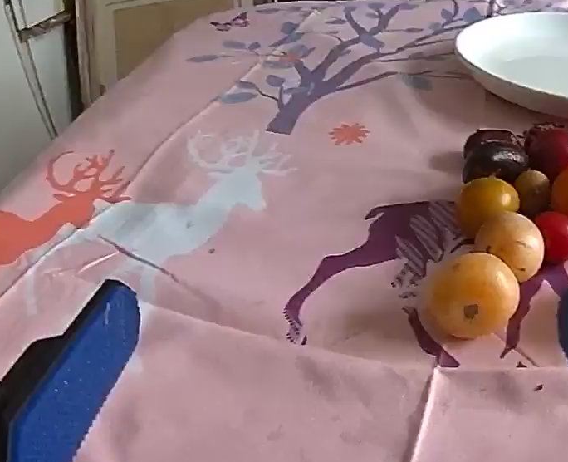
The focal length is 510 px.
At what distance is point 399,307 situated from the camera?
0.264 metres

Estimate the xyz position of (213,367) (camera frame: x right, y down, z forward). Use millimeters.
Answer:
(-36, 69, 251)

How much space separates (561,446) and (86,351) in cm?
18.5

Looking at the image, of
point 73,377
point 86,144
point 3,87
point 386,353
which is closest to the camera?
point 73,377

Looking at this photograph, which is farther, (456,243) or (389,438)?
(456,243)

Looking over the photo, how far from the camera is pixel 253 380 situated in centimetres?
24.0

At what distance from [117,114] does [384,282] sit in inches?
13.64

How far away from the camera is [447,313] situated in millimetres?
229

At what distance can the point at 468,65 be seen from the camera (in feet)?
1.349

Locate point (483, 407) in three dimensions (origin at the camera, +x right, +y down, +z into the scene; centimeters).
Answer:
(8.4, 8.0, 20.4)

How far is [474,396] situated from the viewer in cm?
20.9

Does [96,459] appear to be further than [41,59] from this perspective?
No

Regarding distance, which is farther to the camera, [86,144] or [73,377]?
[86,144]

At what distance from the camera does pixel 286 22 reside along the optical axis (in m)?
0.680

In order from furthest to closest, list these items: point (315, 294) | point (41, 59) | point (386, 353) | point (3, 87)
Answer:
point (41, 59)
point (3, 87)
point (315, 294)
point (386, 353)

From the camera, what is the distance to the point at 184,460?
0.210 m

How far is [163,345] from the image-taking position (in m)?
0.265

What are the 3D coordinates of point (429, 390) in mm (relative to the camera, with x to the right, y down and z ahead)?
(63, 74, 216)

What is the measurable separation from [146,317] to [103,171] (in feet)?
0.594

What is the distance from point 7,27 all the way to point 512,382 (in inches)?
59.09

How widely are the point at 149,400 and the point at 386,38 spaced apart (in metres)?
0.513

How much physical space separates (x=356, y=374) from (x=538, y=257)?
0.109 meters

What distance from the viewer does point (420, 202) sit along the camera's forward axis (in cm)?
32.9
